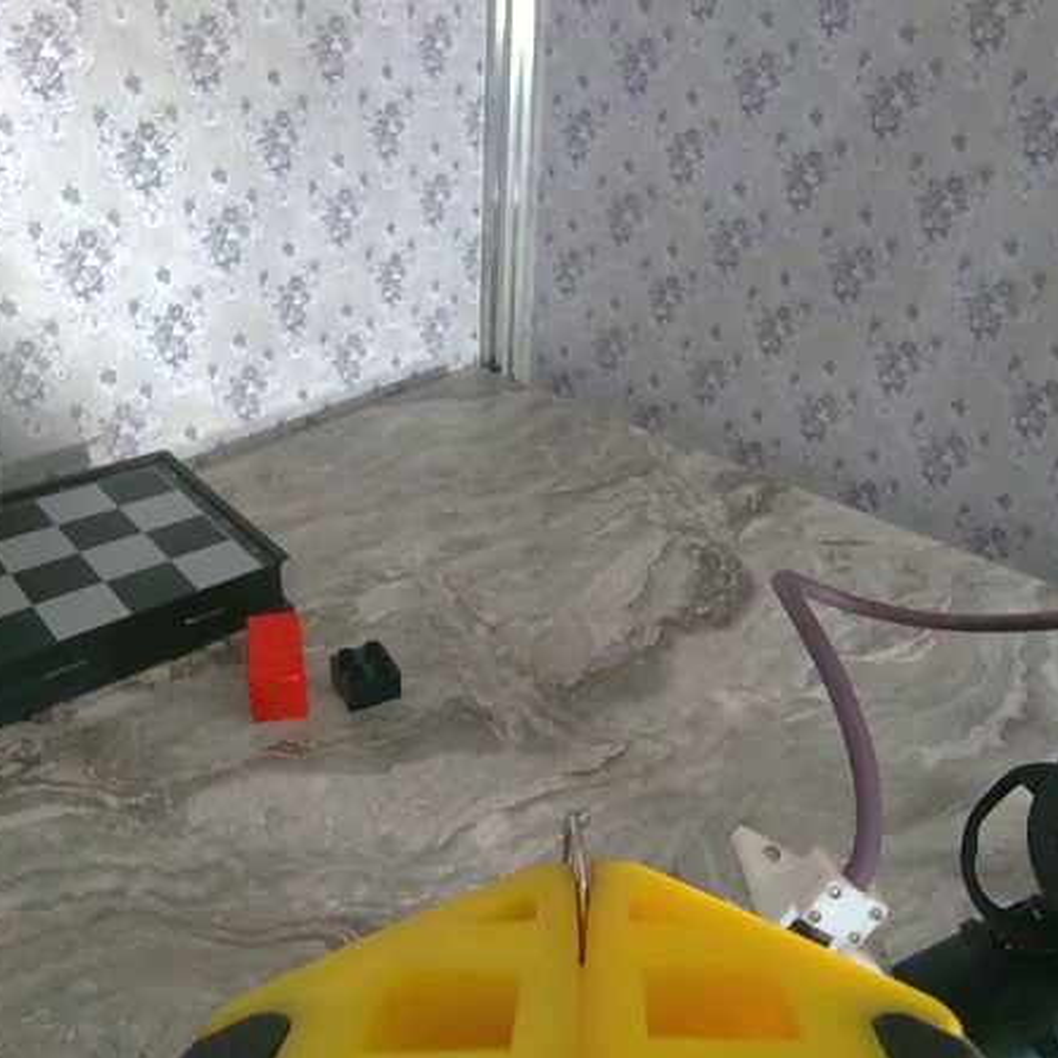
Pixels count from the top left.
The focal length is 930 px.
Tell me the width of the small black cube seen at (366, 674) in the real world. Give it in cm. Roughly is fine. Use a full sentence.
To fit around the small black cube seen at (366, 674), the fingers should spread 4 cm.
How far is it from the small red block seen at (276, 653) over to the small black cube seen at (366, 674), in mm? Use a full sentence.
The 3D distance between the small red block seen at (276, 653) and the small black cube seen at (366, 674) comes to 51 mm.
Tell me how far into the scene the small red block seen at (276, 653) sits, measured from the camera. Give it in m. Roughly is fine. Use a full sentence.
The z-distance from the camera to the small red block seen at (276, 653) is 0.52 m.
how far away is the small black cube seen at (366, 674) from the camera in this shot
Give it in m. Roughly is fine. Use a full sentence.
The small black cube seen at (366, 674) is at a depth of 0.52 m.
